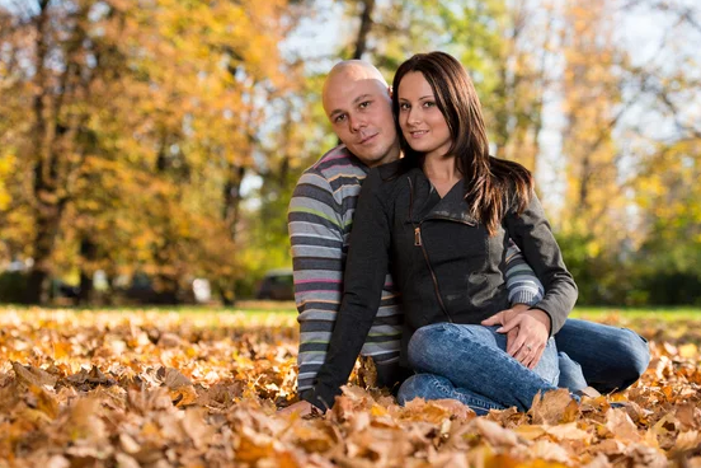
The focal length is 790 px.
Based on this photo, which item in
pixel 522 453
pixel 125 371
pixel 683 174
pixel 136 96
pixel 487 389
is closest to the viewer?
pixel 522 453

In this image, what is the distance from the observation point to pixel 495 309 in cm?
314

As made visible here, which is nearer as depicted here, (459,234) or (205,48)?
(459,234)

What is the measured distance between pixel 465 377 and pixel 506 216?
2.37 feet

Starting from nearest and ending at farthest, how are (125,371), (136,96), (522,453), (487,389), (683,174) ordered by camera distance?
(522,453) → (487,389) → (125,371) → (136,96) → (683,174)

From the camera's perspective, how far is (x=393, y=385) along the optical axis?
3.57m

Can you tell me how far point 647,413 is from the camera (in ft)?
9.34

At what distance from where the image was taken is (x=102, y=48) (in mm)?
13633

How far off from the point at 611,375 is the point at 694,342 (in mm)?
3761

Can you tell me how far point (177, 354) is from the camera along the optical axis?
4648 mm

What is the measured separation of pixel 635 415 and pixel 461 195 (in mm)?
1047

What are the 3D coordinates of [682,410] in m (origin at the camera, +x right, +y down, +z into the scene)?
(1.11, 0.59, 2.64)

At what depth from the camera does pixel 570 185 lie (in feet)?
90.4

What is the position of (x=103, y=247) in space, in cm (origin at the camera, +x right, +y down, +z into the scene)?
(-446, 24, 1432)

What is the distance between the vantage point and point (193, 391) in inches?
115

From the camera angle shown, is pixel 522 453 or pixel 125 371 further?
pixel 125 371

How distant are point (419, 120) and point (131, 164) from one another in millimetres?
12366

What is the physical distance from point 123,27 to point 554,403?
12.4 meters

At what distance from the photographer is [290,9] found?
53.5 feet

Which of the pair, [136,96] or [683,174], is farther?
[683,174]

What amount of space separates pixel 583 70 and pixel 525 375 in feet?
72.4

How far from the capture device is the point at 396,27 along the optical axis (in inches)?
643

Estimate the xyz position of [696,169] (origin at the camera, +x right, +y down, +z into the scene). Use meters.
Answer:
(9.99, -1.85, 22.78)
